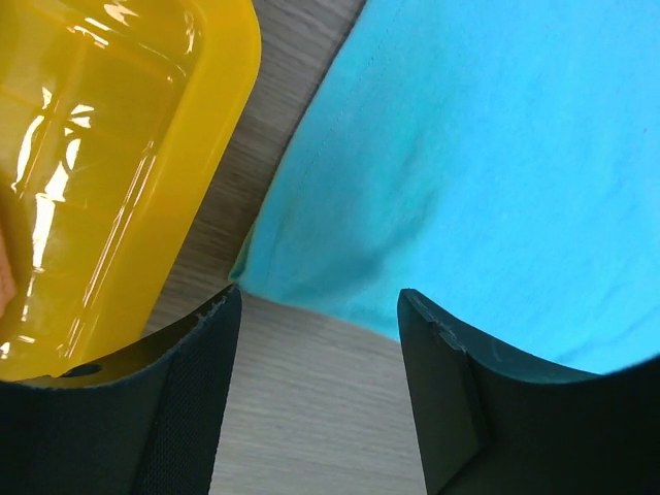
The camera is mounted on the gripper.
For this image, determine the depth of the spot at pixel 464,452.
0.084 m.
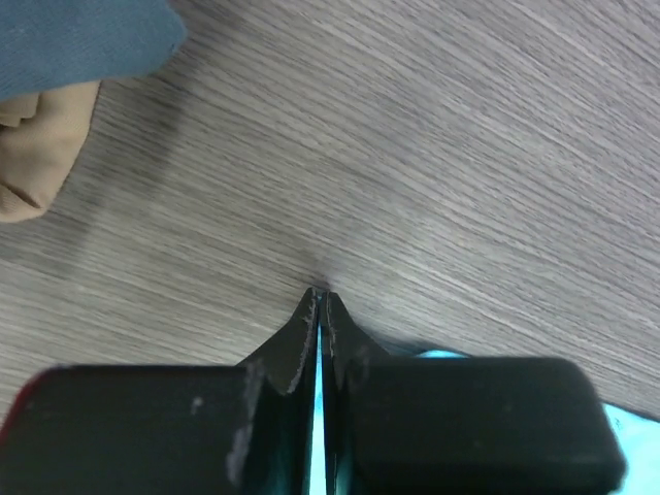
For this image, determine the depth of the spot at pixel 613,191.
0.163 m.
